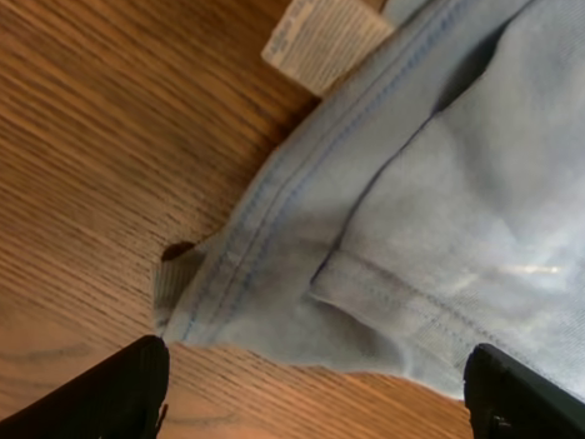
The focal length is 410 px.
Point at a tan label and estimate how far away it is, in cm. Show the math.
Position in the image: (331, 30)
Opposite edges: (286, 11), (359, 63)
Span in the image = sqrt((359 - 286)^2 + (63 - 11)^2) = 90 px
Real span ≈ 2.4 cm
Distance from the camera = focal length * real span / span in the image = 410 * 2.4 / 90 = 10.9 cm
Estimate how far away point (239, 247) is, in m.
0.131
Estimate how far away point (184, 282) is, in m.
0.136
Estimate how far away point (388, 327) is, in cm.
14.4
